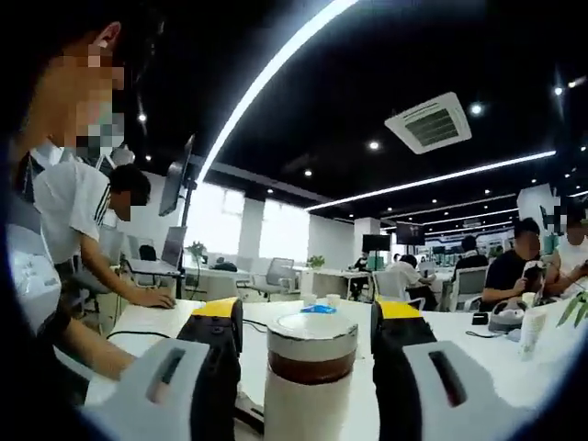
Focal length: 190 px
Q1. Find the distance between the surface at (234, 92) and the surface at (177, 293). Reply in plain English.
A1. roughly 2.39 metres

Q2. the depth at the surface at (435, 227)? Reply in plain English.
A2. Maybe 5.34 metres.

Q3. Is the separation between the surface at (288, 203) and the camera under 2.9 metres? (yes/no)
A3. no

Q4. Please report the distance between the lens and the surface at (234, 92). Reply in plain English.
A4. Approximately 2.06 metres.

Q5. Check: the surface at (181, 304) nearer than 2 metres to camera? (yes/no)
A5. yes

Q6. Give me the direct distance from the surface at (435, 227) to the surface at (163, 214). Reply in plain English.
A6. roughly 6.81 metres

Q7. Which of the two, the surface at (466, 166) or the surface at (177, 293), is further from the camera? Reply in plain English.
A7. That would be the surface at (466, 166).

